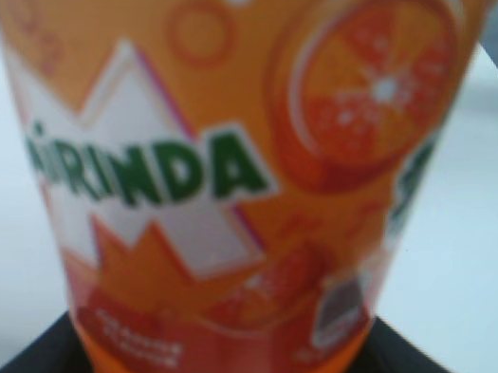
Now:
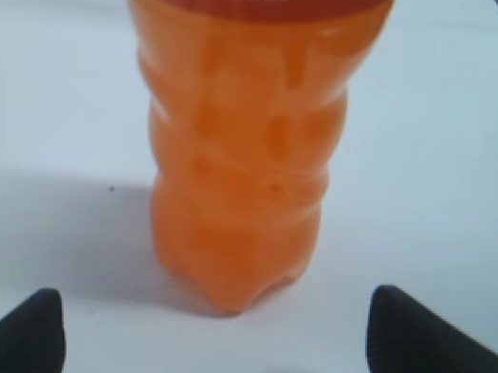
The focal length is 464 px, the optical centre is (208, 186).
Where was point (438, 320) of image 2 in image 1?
on the gripper
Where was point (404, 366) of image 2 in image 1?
on the gripper
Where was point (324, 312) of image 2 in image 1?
out of view
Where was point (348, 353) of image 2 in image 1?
out of view
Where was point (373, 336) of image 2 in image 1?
on the gripper
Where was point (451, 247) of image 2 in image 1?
out of view
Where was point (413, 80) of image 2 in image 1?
[422, 268]
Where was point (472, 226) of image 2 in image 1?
out of view
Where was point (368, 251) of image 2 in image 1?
out of view
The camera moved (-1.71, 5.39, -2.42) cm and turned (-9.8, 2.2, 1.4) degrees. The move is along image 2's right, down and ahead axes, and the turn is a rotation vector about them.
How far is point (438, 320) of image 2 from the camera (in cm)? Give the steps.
In image 1: it moves with the camera, so can't triangulate
Depth by eye ≈ 9.8 cm
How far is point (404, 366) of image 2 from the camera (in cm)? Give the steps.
In image 1: it moves with the camera, so can't triangulate
Depth by eye ≈ 9.9 cm
